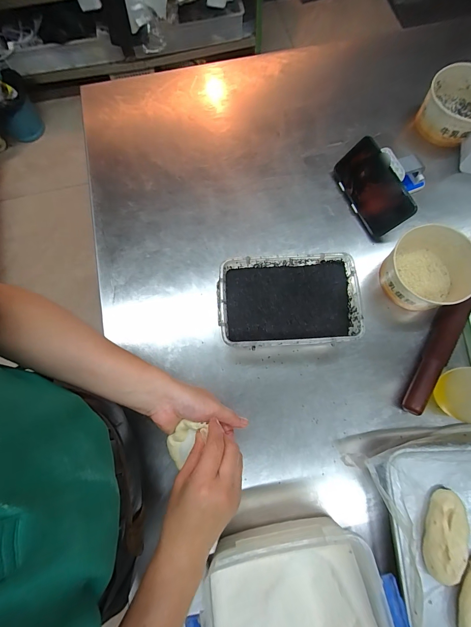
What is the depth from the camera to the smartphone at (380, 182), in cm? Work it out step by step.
Edge pixels: (348, 151), (397, 226)
Actual size across the line of sight ≈ 15.9 cm
Size in the image = √((397 - 348)² + (226 - 151)²) = 90 px
Focal length ≈ 300 px
Distance = focal length · actual size / size in the image = 300 · 15.9 / 90 = 53.0 cm
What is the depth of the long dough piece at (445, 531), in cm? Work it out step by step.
Edge pixels: (447, 489), (443, 585)
Actual size across the line of sight ≈ 13.3 cm
Size in the image = √((447 - 443)² + (585 - 489)²) = 96 px
Distance = focal length · actual size / size in the image = 300 · 13.3 / 96 = 41.6 cm
